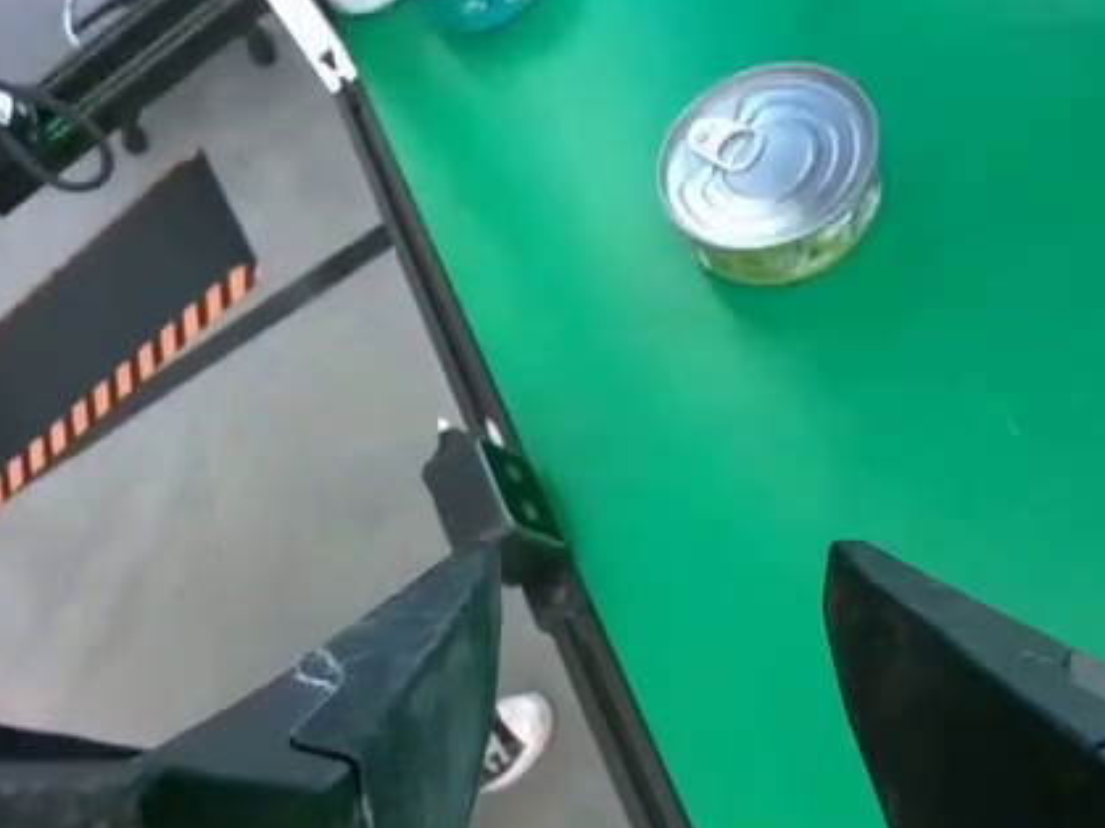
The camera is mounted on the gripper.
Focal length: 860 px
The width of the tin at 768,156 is 8.5 centimeters.
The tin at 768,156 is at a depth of 33.4 centimeters.
